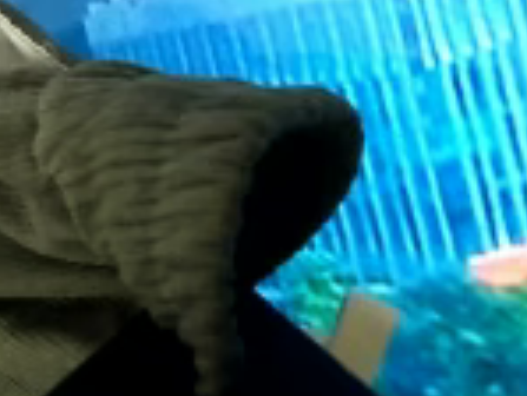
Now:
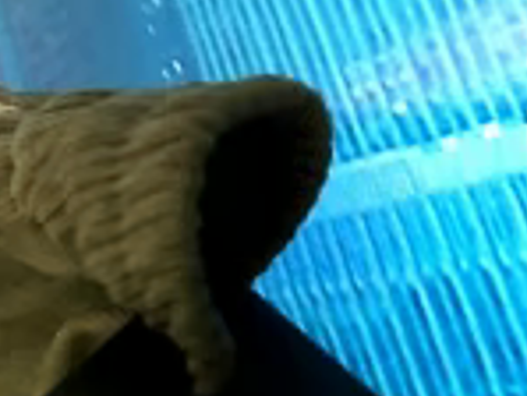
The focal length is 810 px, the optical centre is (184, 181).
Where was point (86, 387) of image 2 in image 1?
on the gripper
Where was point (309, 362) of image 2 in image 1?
on the gripper
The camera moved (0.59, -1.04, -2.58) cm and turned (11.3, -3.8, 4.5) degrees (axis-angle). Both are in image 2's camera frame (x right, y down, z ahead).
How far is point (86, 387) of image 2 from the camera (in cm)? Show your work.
In image 1: it moves with the camera, so can't triangulate
Depth by eye ≈ 11.3 cm
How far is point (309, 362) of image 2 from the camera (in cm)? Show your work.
In image 1: it moves with the camera, so can't triangulate
Depth by eye ≈ 12.2 cm
